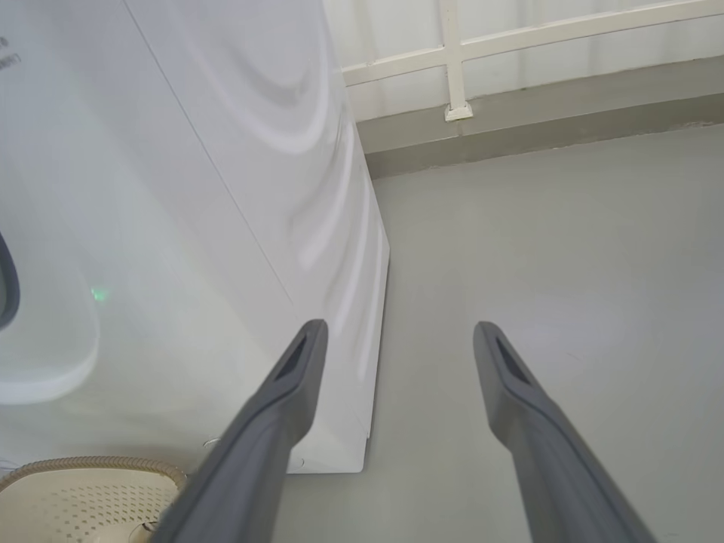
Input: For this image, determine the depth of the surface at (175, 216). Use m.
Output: About 0.187 metres
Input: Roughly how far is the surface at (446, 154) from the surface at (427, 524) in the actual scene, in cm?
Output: About 77.3 centimetres
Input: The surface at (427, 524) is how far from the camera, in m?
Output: About 0.359 metres
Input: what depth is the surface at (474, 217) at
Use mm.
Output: About 733 millimetres
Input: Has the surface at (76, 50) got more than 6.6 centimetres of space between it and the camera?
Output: Yes
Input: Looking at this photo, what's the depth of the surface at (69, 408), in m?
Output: About 0.348 metres
